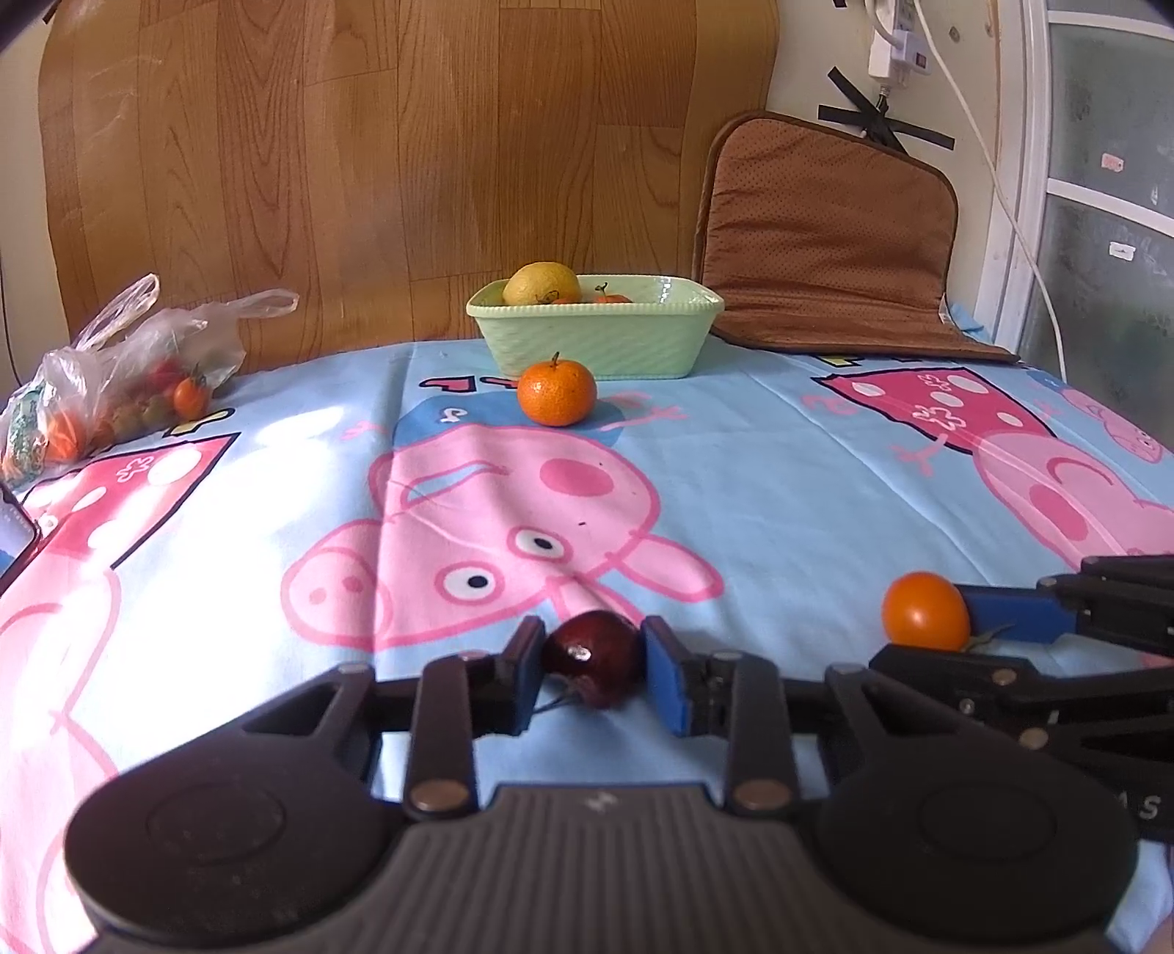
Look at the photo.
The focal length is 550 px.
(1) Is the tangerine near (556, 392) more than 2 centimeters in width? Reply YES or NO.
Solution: YES
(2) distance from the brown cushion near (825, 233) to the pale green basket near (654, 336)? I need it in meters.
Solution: I get 0.334 meters.
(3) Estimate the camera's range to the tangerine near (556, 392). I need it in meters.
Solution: Approximately 0.278 meters.
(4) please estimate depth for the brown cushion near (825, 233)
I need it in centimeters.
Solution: 51.2 centimeters, roughly.
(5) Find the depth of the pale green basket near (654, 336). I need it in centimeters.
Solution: Close to 33.8 centimeters.
